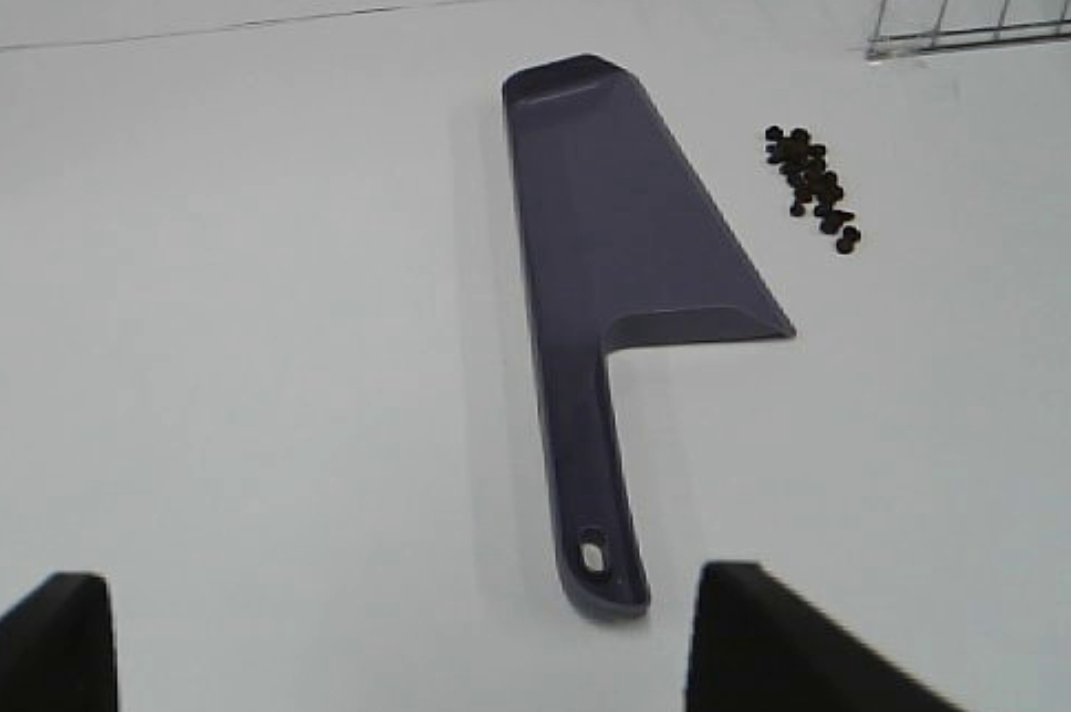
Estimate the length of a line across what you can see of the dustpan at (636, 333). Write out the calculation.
True size ≈ 10.8 cm
Edges: (533, 346), (786, 316)
Apparent size = √((786 − 533)² + (346 − 316)²) = 255 px
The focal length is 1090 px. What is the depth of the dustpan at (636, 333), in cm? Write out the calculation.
Depth = focal length × true size / apparent size = 1090 × 10.8 / 255 = 46.2 cm
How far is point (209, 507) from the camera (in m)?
0.422
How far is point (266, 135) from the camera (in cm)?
57.0
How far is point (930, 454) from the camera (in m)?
0.417
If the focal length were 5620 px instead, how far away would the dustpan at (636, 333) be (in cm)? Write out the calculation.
Depth = focal length × true size / apparent size = 5620 × 10.8 / 255 = 238.0 cm
